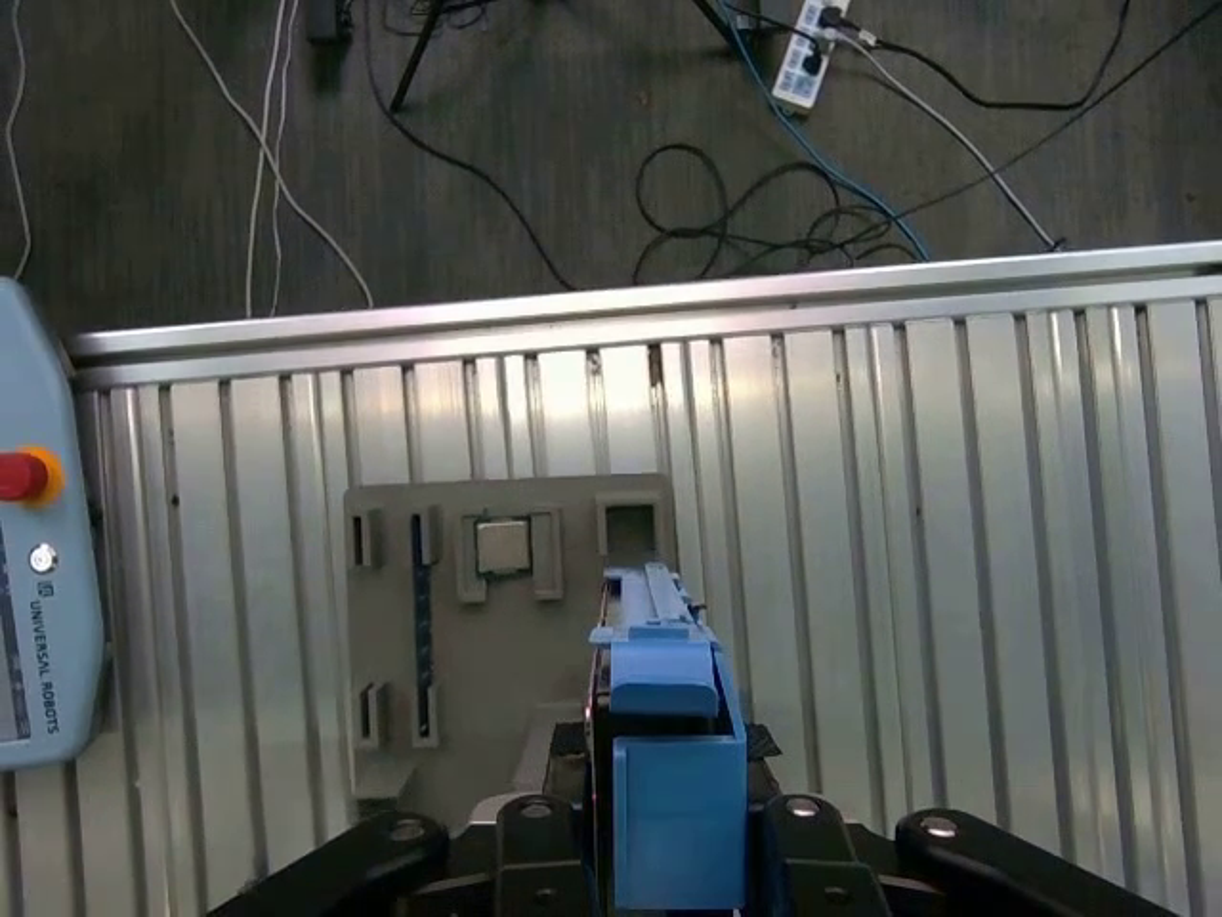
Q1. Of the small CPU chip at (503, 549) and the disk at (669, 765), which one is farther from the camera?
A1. In this photo, of the disk at (669, 765) and the small CPU chip at (503, 549), the more distant one is the small CPU chip.

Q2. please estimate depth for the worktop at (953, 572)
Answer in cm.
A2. Seen from the camera, the worktop at (953, 572) lies at a depth of 49.0 cm.

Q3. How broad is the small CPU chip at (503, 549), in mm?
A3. Measured across, the small CPU chip at (503, 549) comes to 33 mm.

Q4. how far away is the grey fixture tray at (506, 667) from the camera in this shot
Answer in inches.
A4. The distance from the camera to the grey fixture tray at (506, 667) is 18.8 in.

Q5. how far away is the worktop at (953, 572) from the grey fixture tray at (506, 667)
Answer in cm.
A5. In the real scene, the grey fixture tray at (506, 667) and the worktop at (953, 572) are separated by 29.4 cm, point to point.

